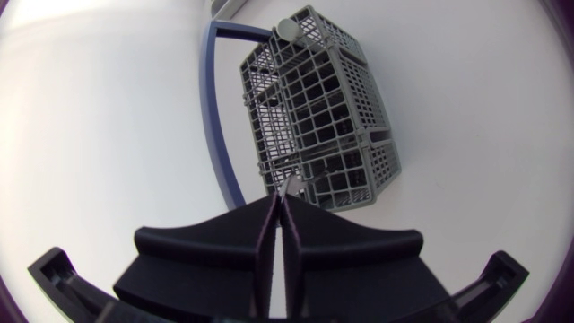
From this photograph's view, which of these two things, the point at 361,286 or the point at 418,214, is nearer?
the point at 361,286

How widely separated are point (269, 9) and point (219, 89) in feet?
0.944

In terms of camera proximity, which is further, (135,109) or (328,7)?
(135,109)

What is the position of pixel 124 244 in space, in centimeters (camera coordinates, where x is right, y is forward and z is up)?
(-41.7, 38.4, -26.5)

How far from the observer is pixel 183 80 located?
65.6cm

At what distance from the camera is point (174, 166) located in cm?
55.9

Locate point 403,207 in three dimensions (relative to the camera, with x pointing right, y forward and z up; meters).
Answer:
(0.176, 0.240, -0.087)

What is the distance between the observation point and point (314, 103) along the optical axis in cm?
19.9

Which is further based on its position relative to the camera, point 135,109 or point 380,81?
point 135,109

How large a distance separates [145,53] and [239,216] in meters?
0.784

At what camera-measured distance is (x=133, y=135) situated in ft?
1.623

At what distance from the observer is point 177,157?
57.1cm

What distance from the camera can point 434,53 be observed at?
18.5 centimetres

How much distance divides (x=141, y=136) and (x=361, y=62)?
0.596m

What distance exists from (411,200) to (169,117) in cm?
66.8

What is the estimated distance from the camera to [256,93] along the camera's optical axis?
266 millimetres

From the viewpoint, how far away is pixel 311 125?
8.07 inches
